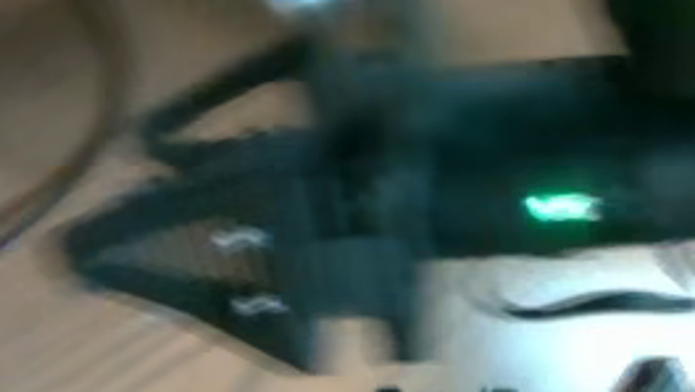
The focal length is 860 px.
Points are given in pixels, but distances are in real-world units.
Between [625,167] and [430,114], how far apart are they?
5.2cm

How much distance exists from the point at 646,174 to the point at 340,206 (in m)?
0.08

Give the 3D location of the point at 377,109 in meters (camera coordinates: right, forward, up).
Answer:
(0.008, 0.215, 0.022)

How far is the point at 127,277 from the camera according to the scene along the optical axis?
0.24m

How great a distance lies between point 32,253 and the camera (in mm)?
354

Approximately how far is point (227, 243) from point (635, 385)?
47.0 centimetres

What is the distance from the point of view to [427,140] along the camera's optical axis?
0.734 feet

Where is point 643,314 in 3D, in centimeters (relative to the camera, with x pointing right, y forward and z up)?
(22.8, 64.2, -9.1)

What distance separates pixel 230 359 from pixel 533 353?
8.81 inches

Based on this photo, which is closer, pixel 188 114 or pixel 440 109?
pixel 440 109

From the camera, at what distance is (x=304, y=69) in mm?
270

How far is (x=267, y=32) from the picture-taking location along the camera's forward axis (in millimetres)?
458

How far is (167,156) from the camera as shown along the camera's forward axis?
11.81 inches

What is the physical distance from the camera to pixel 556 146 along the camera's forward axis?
0.707 ft

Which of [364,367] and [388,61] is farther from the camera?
[364,367]

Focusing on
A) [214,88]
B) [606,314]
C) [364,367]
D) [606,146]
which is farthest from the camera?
[606,314]

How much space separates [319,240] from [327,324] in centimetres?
2.7

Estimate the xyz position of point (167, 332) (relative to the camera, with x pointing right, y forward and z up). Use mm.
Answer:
(-76, 385, -58)

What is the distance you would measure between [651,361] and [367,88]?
1.620ft

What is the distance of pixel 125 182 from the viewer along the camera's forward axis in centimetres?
38.7

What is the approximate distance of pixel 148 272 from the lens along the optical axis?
9.26 inches

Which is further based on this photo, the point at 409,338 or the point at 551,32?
the point at 551,32

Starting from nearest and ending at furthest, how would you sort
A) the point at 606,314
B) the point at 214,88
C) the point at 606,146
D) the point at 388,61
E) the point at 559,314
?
1. the point at 606,146
2. the point at 388,61
3. the point at 214,88
4. the point at 559,314
5. the point at 606,314
